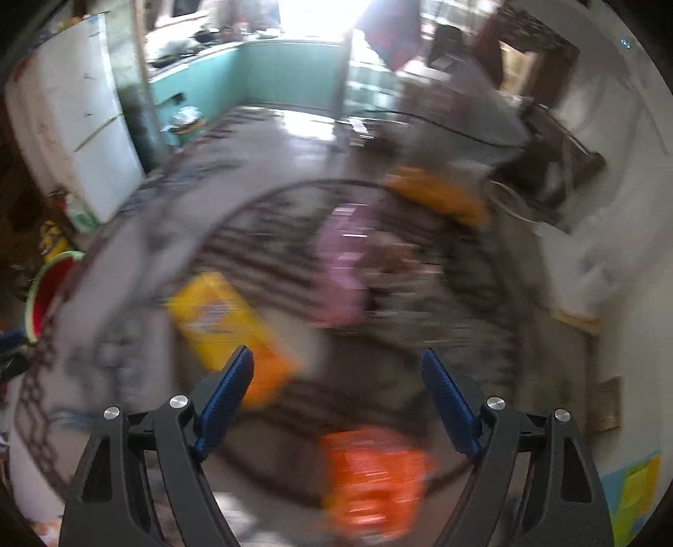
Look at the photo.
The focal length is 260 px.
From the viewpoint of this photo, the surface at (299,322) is 26.1 cm away.
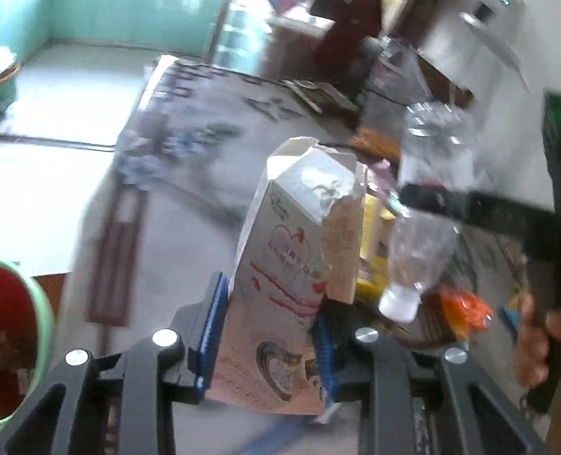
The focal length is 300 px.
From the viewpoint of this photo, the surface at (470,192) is 15.1 cm away.
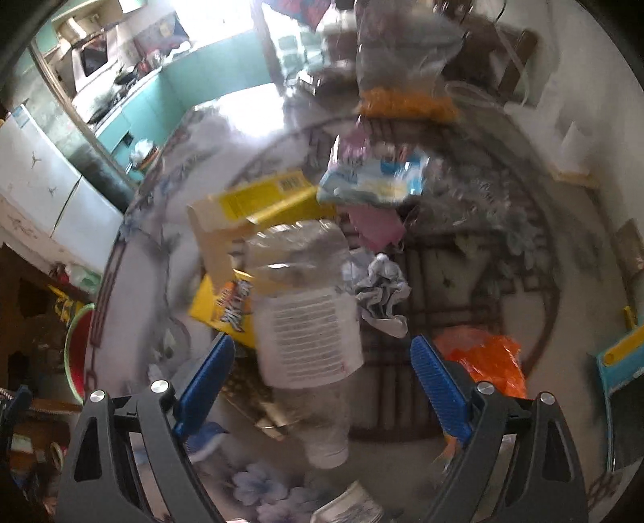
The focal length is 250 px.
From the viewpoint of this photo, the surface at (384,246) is 21.7 cm away.
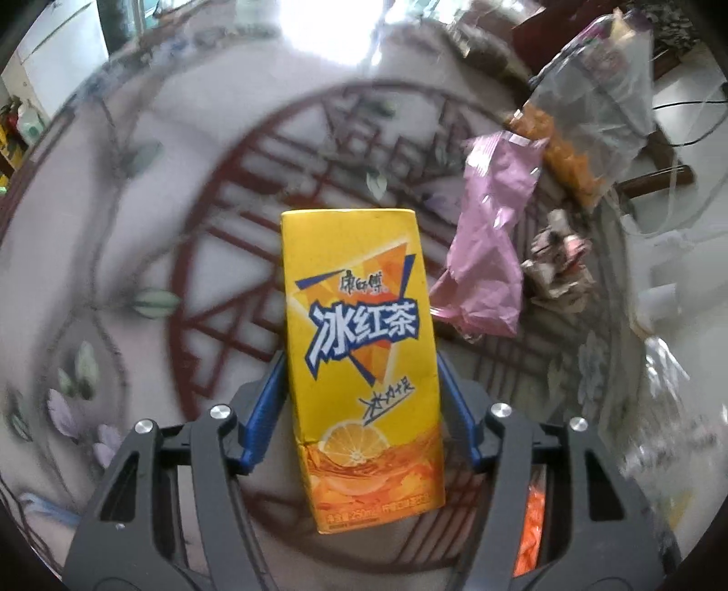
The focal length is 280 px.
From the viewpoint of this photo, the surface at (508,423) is 6.6 cm away.
